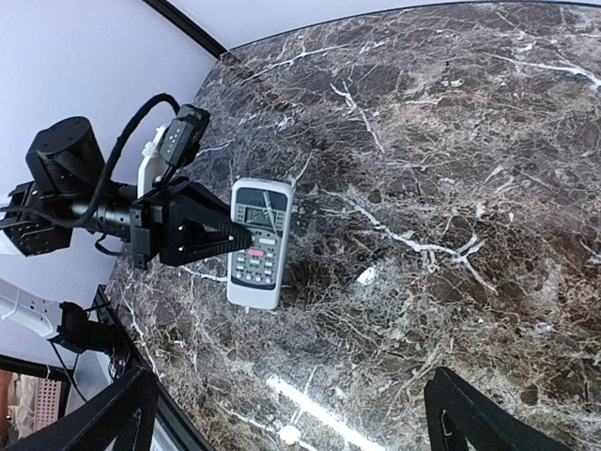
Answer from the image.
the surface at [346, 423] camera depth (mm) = 265
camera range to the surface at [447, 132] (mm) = 309
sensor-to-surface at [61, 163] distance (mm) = 232
